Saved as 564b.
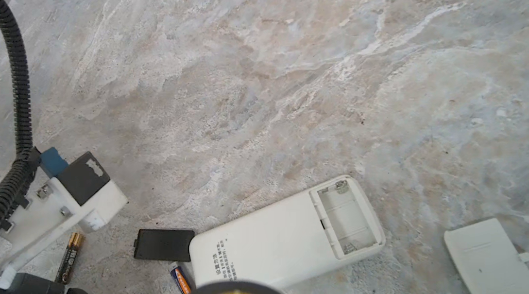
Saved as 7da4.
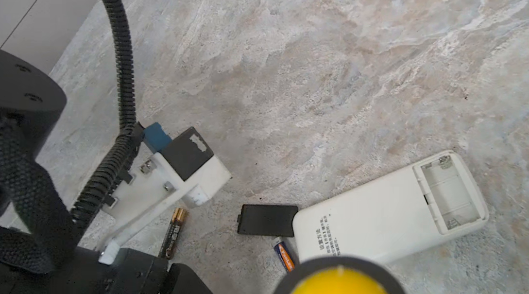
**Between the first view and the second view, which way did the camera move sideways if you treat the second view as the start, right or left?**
Right.

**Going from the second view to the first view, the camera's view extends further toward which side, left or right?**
Right.

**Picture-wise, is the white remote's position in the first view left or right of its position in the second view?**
Left.

